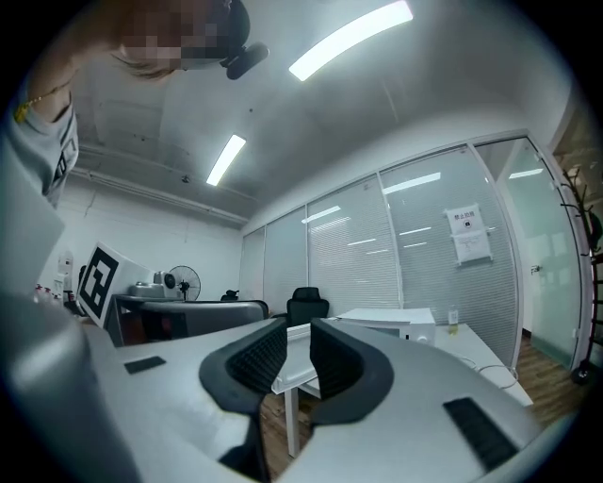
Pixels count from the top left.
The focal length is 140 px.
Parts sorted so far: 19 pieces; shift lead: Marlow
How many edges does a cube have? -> A cube has 12 edges.
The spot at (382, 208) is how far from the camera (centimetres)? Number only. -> 133
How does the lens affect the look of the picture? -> The wide fisheye lens makes straight lines look curved and leaves the corners dark.
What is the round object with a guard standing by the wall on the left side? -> An electric fan
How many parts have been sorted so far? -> So far, 19 pieces have been sorted.
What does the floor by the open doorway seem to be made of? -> It looks like wood or wood-effect planks.
